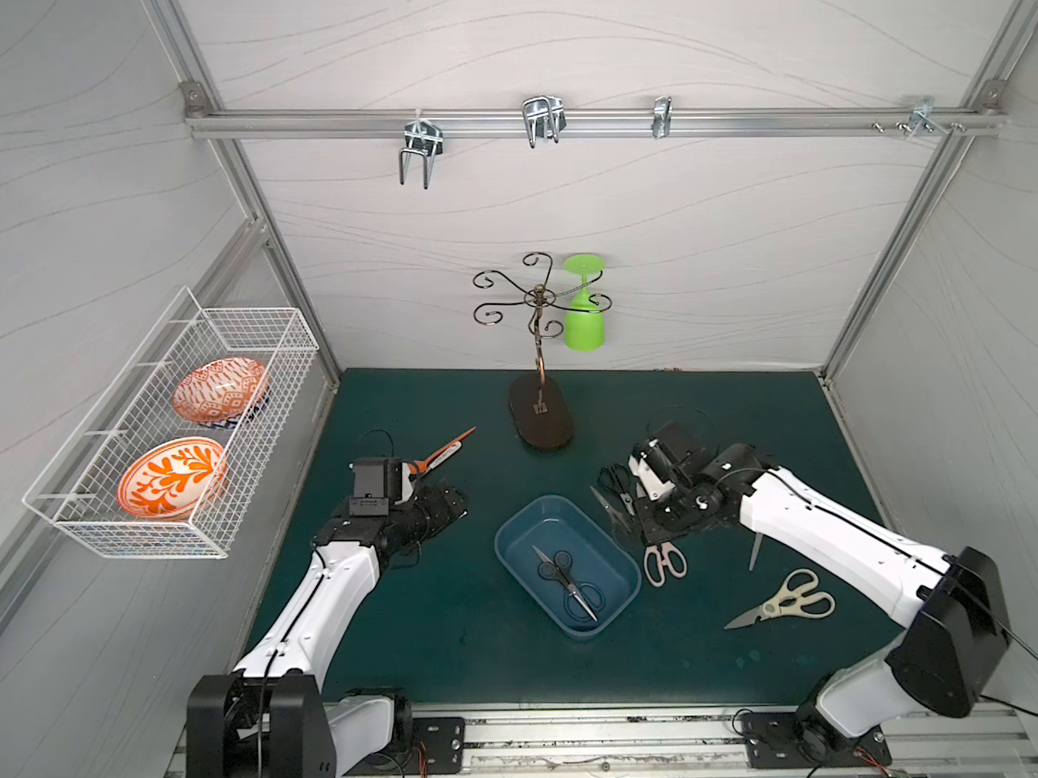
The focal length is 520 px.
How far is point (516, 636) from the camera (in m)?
0.848
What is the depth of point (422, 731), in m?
0.760
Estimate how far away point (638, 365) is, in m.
1.271
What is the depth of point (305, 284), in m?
1.072
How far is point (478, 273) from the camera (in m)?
0.945
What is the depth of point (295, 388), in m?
0.757
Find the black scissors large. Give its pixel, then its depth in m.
(573, 592), 0.883 m
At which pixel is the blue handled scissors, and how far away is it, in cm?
(583, 602), 87.1 cm
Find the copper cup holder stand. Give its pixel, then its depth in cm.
(541, 408), 114.7 cm
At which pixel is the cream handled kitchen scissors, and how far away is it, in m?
(747, 619), 0.866 m
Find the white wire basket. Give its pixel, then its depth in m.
(175, 460), 0.648 m
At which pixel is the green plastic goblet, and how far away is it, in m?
(583, 320), 1.007 m
